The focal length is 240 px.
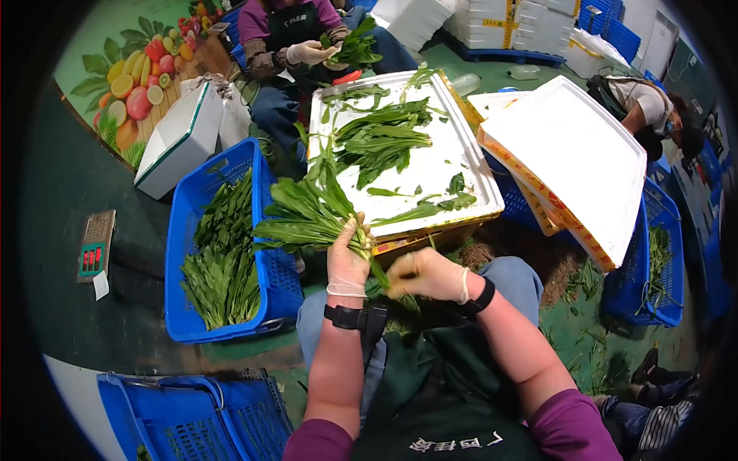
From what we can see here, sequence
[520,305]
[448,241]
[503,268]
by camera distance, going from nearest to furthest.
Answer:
[520,305], [503,268], [448,241]

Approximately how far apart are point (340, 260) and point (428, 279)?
0.142m

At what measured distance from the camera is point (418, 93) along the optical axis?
0.704 metres

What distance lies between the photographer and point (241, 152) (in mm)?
699

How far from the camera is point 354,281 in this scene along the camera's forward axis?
1.208 feet

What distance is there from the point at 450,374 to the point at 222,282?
64.3 centimetres

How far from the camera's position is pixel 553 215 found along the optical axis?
411mm

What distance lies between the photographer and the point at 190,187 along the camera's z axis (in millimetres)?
659

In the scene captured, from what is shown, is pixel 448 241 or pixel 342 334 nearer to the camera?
pixel 342 334

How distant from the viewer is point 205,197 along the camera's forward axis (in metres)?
0.741

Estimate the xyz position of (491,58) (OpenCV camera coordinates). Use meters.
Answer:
(0.857, -1.286, 1.313)

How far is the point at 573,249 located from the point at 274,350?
1.235 meters

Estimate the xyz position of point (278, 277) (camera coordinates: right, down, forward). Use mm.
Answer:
(-266, 134, 572)

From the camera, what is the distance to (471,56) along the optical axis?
4.130ft

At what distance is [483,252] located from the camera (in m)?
0.692

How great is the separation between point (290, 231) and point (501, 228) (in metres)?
0.634

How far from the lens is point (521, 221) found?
686 mm

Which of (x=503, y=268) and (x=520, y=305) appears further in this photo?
(x=503, y=268)

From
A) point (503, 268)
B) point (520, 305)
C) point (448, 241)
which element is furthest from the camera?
point (448, 241)

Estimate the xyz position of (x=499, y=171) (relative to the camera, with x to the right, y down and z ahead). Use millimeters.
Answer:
(316, -146, 556)

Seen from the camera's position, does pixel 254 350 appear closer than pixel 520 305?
No

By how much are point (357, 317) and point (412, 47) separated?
1.710 meters

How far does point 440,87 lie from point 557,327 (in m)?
0.963
